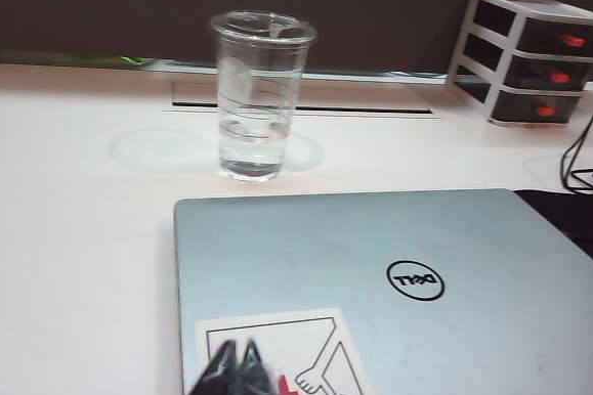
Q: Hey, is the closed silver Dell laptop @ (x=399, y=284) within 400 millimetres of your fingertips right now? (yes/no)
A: Yes.
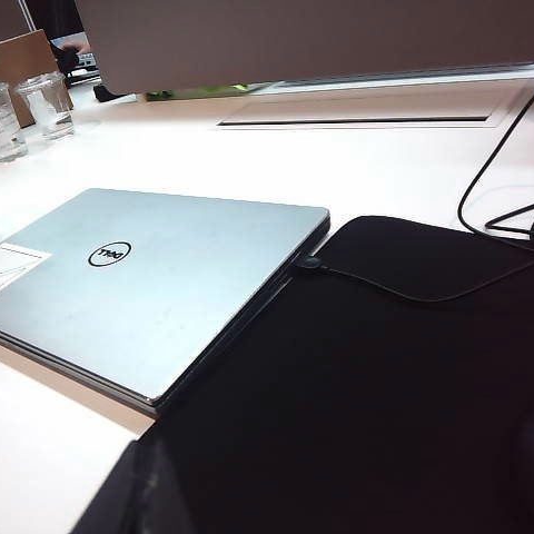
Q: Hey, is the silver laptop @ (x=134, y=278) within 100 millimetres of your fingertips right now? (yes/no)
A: No.
